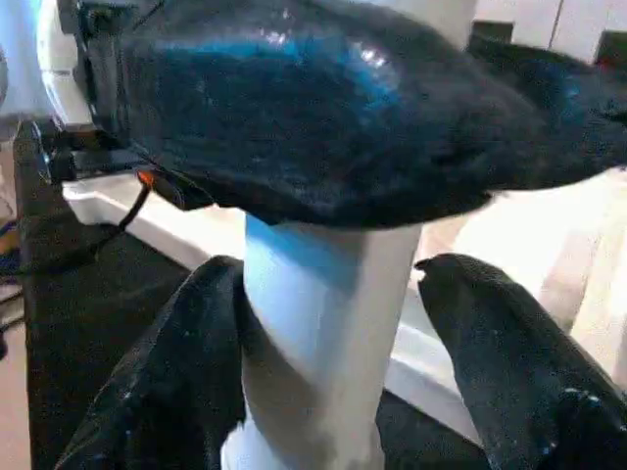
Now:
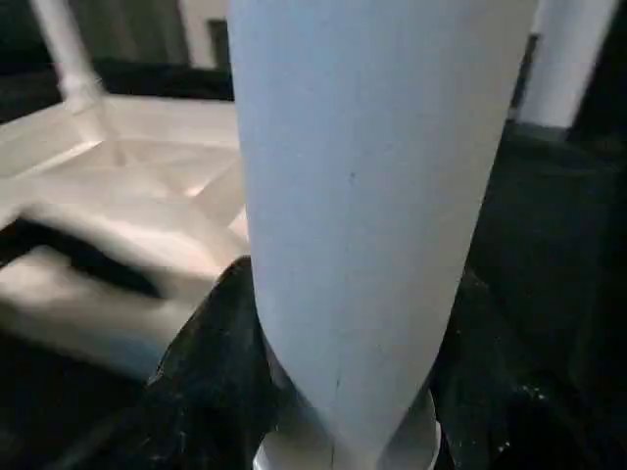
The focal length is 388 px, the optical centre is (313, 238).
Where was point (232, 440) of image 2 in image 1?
on the gripper
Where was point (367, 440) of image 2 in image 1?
out of view
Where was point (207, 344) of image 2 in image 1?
on the gripper
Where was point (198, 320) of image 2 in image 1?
on the gripper
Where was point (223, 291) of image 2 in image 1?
on the gripper
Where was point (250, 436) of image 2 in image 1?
on the gripper
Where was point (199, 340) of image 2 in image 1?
on the gripper
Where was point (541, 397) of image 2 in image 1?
on the gripper
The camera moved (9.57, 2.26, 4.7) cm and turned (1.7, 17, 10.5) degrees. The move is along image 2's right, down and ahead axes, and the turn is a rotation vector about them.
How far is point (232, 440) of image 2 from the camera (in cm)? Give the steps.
Match in image 1: it moves with the camera, so can't triangulate
Depth ≈ 6.0 cm
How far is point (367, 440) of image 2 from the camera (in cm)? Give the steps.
Match in image 1: out of view, so can't triangulate
Depth ≈ 7.6 cm
